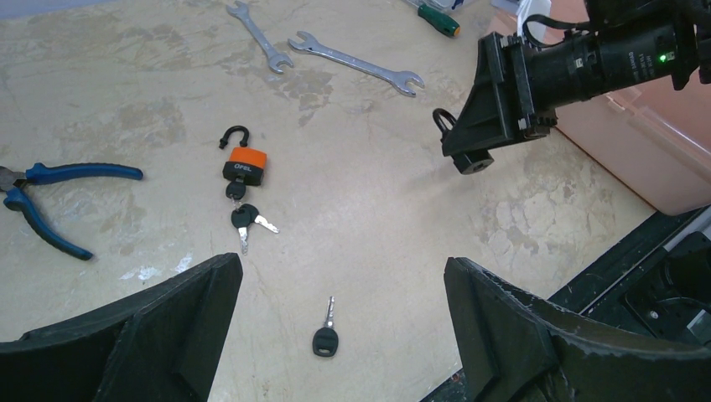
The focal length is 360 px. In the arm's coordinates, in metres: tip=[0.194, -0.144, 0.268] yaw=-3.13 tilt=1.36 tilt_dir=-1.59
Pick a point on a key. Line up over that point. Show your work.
Key: at (324, 343)
Where the gripper would land: (314, 349)
Offset right in the picture ≈ 0.010 m
Offset up in the picture ≈ 0.006 m
Picture right, in the arm's axes = (cos(yaw), sin(yaw)) = (cos(-3.13), sin(-3.13)) = (-1.000, -0.012)
Picture up, in the arm's axes = (-sin(yaw), cos(yaw)) = (0.012, -1.000)
Move = offset right × picture right + offset up × picture up = 0.010 × (-1.000, -0.012) + 0.006 × (0.012, -1.000) = (-0.010, -0.006) m
Target = tip + move = (0.194, -0.144) + (-0.010, -0.006) = (0.184, -0.150) m
Length of the move = √((-0.010)² + (-0.006)²) = 0.012 m
Lined up before the move (within 0.02 m)? 0.012 < 0.02, so yes
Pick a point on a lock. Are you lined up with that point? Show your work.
Lock: at (243, 169)
Where the gripper would land: (314, 349)
Offset right in the picture ≈ -0.097 m
Offset up in the picture ≈ 0.195 m
Picture right, in the arm's axes = (cos(yaw), sin(yaw)) = (cos(-3.13), sin(-3.13)) = (-1.000, -0.012)
Picture up, in the arm's axes = (-sin(yaw), cos(yaw)) = (0.012, -1.000)
Move = offset right × picture right + offset up × picture up = -0.097 × (-1.000, -0.012) + 0.195 × (0.012, -1.000) = (0.099, -0.194) m
Target = tip + move = (0.194, -0.144) + (0.099, -0.194) = (0.293, -0.338) m
Length of the move = √(0.099² + (-0.194)²) = 0.218 m
Lined up (within 0.02 m)? 0.218 ≥ 0.02, so no
